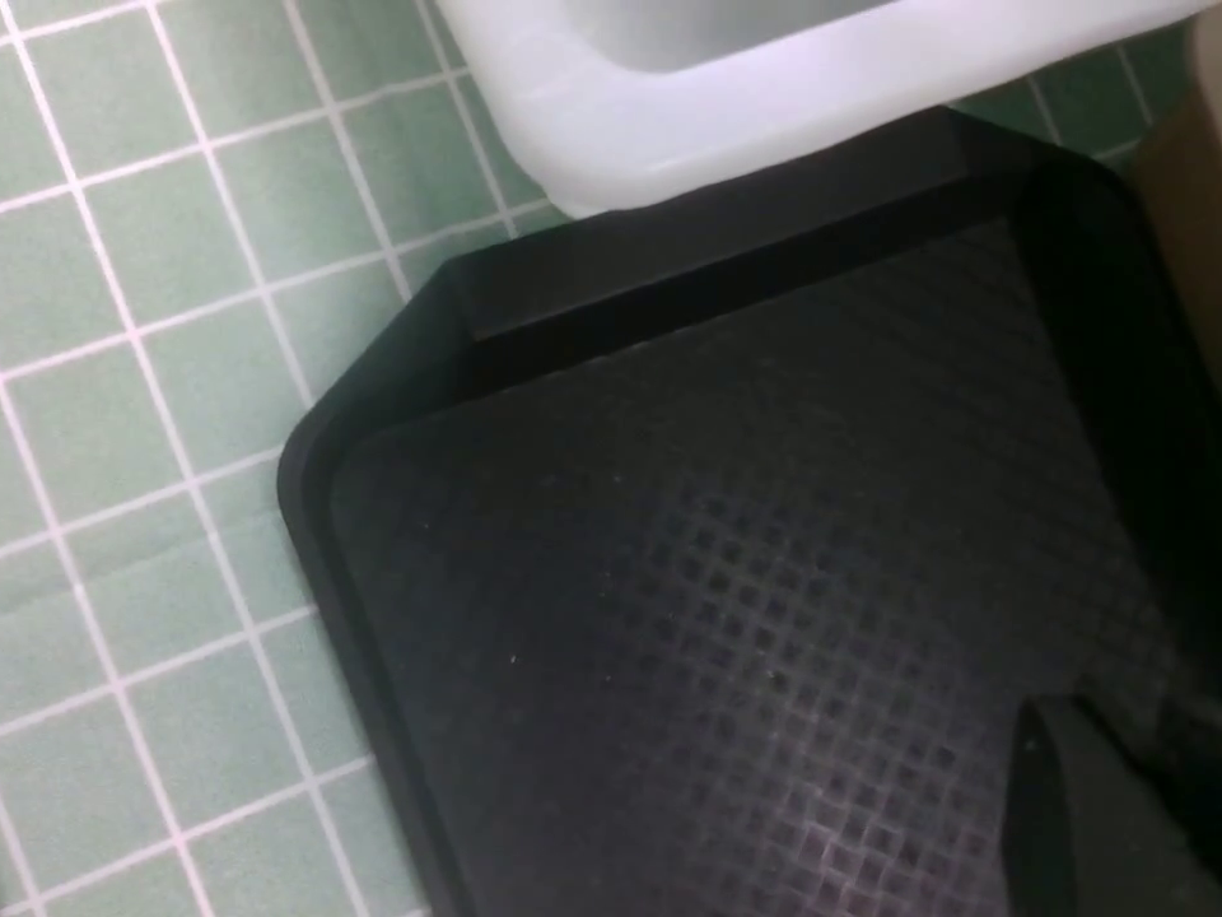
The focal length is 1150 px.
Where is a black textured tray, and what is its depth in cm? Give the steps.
Pixel: (689, 573)
Edge pixels: (363, 726), (1216, 402)
Size in the image = √((1216 − 363)² + (726 − 402)²) = 912 px
Real size ≈ 30.6 cm
Distance from the camera = focal length × real size ÷ size in the image = 1150 × 30.6 ÷ 912 = 38.6 cm
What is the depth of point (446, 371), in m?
0.352
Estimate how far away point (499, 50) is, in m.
0.234
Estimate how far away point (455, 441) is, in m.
0.362
